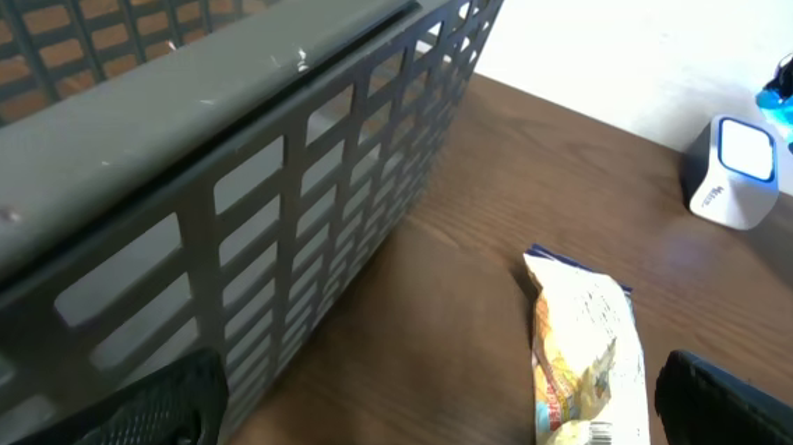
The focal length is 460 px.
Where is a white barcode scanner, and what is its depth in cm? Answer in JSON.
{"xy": [729, 168], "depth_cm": 52.5}
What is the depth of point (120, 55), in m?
0.34
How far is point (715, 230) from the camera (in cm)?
54.5
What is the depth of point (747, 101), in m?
0.59
